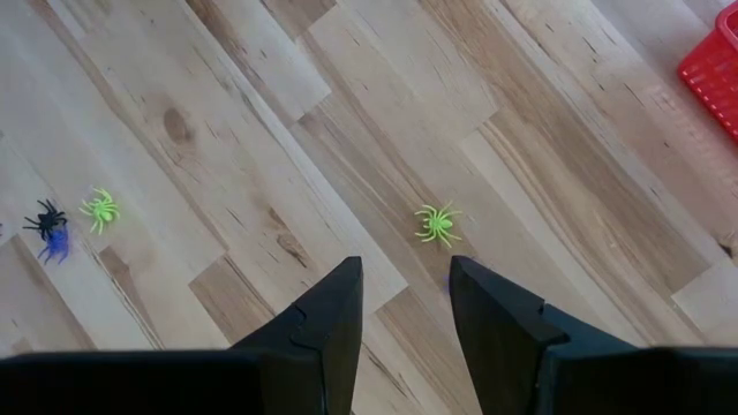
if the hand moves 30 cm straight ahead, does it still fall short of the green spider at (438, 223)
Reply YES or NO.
NO.
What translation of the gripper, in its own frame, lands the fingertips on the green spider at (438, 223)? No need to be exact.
3 cm to the right, 5 cm down and 15 cm forward.
